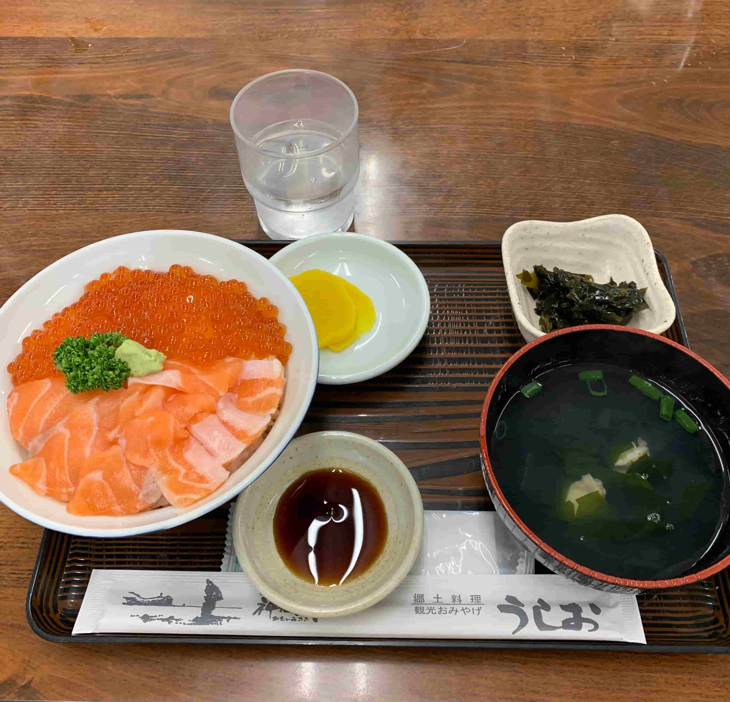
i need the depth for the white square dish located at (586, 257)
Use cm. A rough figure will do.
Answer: 36 centimeters
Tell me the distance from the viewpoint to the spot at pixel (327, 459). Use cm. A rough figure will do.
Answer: 31 centimeters
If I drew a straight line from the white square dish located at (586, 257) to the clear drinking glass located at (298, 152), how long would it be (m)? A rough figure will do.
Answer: 0.17 meters
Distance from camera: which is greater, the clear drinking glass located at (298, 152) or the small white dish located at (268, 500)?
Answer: the clear drinking glass
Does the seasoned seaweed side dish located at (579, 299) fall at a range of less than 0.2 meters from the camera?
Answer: no
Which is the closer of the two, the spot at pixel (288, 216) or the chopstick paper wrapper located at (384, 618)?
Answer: the chopstick paper wrapper located at (384, 618)
